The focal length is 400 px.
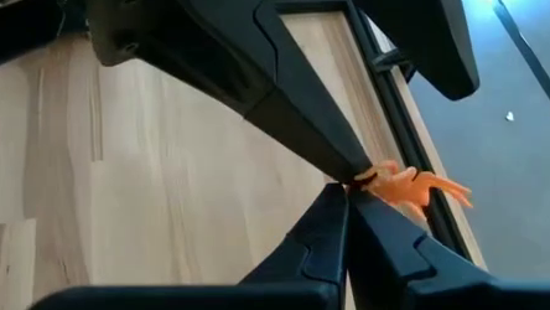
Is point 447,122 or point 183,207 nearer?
point 183,207

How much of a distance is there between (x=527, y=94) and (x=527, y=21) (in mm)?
482

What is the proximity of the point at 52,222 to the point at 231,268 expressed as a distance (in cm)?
16.1

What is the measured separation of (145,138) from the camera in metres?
0.420

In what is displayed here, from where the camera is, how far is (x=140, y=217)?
0.384 m

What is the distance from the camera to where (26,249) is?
0.362m

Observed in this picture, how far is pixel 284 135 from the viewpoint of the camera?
0.106 m

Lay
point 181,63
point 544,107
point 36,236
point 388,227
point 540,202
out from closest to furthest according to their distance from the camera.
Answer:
1. point 388,227
2. point 181,63
3. point 36,236
4. point 540,202
5. point 544,107

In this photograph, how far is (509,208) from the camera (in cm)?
140.1

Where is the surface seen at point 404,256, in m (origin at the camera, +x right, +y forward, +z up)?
(0.022, 0.066, -0.017)

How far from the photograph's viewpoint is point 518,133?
1554mm

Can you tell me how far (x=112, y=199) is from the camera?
389 millimetres

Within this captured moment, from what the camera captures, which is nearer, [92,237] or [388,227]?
[388,227]

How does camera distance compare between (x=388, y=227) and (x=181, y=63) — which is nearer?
(x=388, y=227)

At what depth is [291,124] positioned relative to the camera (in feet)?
0.332

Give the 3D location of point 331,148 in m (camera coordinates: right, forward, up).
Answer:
(0.014, 0.100, 0.002)

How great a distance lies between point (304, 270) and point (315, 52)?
0.458 metres

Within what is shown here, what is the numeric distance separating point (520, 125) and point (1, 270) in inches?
69.06

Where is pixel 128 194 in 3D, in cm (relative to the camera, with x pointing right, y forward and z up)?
(-13.6, 39.3, -3.6)

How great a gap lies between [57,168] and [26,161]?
0.093 ft

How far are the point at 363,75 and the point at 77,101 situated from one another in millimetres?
321

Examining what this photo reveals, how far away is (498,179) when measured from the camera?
1.451 m

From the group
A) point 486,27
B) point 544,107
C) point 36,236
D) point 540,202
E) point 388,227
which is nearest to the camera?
point 388,227
